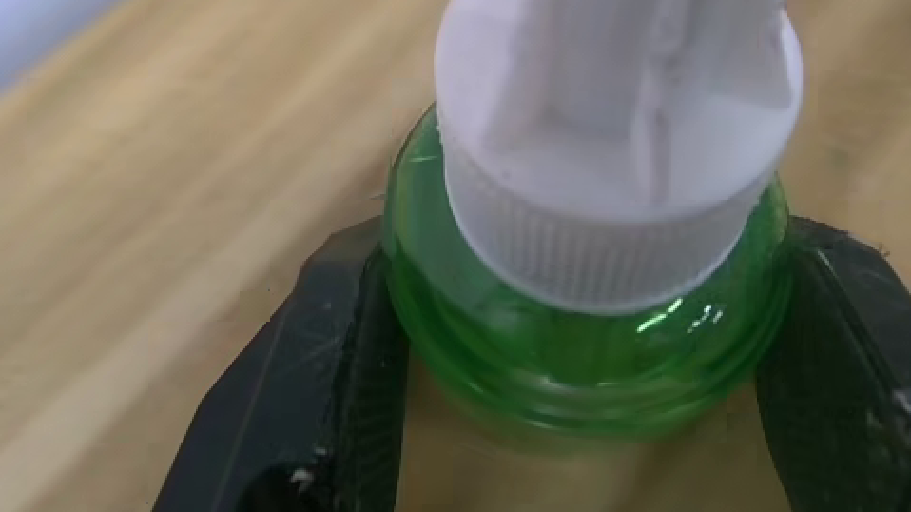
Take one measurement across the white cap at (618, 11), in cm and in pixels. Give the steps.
True size ~ 2.7 cm
Edges: (447, 7), (785, 16)
Size in pixels = sqrt((785 - 447)**2 + (16 - 7)**2) = 338 px
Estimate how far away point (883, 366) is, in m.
0.06
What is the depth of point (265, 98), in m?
0.12
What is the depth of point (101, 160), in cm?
11.0
